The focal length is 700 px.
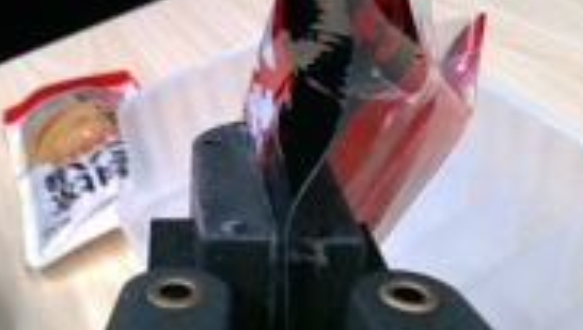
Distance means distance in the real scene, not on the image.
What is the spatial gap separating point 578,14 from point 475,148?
229 millimetres

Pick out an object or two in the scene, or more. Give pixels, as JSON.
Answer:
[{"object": "packet", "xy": [353, 14]}]

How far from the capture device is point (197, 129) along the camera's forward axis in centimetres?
32.8

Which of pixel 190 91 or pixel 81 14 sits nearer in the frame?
pixel 190 91

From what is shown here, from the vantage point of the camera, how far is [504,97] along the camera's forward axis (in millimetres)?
274

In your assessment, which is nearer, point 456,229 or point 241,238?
point 241,238

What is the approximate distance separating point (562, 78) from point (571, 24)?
0.060 meters

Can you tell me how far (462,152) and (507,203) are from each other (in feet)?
0.089

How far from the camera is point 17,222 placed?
38.5 centimetres

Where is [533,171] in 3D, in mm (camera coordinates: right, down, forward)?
(88, 2, 275)

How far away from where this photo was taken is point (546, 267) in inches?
11.26

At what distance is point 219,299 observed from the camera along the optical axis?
0.069 metres

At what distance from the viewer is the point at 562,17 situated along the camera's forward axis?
18.80 inches

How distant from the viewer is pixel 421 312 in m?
0.071

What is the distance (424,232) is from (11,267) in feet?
0.695

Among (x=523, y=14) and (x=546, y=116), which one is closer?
(x=546, y=116)

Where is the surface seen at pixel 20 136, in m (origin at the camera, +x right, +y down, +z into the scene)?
(-0.175, -0.018, 0.431)

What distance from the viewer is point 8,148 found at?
17.24 inches
